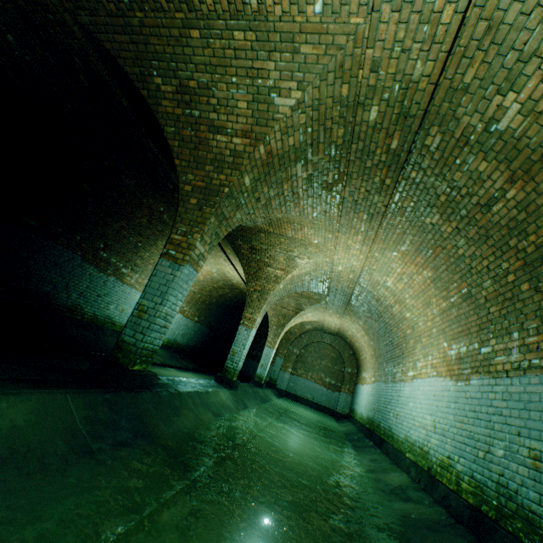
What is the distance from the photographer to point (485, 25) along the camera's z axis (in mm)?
2494

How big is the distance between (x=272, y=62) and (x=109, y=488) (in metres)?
4.61

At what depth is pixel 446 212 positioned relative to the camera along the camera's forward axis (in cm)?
432

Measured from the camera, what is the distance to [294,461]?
5.02m

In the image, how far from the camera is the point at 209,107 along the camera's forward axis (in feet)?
13.2

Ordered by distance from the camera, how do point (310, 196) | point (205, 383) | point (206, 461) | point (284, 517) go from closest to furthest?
1. point (284, 517)
2. point (206, 461)
3. point (310, 196)
4. point (205, 383)

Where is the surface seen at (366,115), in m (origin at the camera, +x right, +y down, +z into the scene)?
(1.26, -2.06, 3.59)

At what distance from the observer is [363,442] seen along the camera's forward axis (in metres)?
8.38

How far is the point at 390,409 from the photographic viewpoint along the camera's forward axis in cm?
795

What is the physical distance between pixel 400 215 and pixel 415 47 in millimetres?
2887

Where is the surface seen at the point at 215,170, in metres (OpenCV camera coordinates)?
(-0.89, -1.60, 4.30)

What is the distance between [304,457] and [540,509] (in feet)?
12.8

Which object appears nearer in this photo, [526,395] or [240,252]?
[526,395]

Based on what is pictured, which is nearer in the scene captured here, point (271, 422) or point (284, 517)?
point (284, 517)

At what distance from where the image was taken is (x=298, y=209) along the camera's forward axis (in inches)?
223

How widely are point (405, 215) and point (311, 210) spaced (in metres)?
1.82

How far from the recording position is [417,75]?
298 centimetres

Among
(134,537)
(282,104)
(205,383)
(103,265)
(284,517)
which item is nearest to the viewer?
(134,537)

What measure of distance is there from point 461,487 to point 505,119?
4.70m

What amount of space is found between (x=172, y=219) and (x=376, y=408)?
971 centimetres

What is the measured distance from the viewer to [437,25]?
256 centimetres

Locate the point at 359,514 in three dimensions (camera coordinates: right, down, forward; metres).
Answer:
(1.09, 3.02, 3.38)

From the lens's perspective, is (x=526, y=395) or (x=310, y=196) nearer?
(x=526, y=395)
